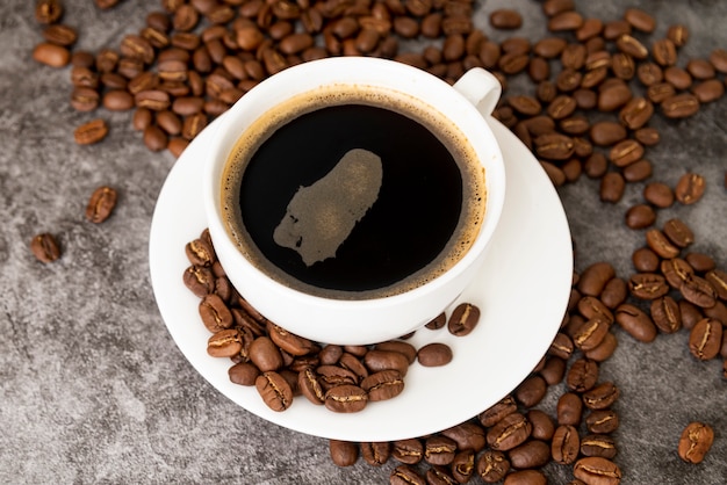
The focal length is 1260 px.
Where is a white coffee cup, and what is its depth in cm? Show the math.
Position in the image: (372, 310)
Edges: (286, 328), (427, 73)
Apparent size = sqrt((427 - 286)^2 + (328 - 73)^2) = 291 px
True size ≈ 9.1 cm
Depth = focal length * true size / apparent size = 1260 * 9.1 / 291 = 39.4 cm
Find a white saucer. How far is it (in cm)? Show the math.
Position in the image: (427, 391)
Edges: (159, 304), (563, 308)
Apparent size = sqrt((563 - 159)^2 + (308 - 304)^2) = 404 px
True size ≈ 13.2 cm
Depth = focal length * true size / apparent size = 1260 * 13.2 / 404 = 41.2 cm
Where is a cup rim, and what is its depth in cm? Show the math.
Position in the image: (350, 75)
Edges: (213, 143), (503, 171)
Apparent size = sqrt((503 - 213)^2 + (171 - 143)^2) = 291 px
True size ≈ 9.4 cm
Depth = focal length * true size / apparent size = 1260 * 9.4 / 291 = 40.7 cm
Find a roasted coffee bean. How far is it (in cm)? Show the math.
Position in the image: (509, 432)
Edges: (489, 444), (528, 421)
Apparent size = sqrt((528 - 489)^2 + (444 - 421)^2) = 45 px
True size ≈ 1.6 cm
Depth = focal length * true size / apparent size = 1260 * 1.6 / 45 = 44.8 cm
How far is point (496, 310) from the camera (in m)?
0.415
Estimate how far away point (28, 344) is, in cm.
45.7
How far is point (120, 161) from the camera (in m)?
0.488
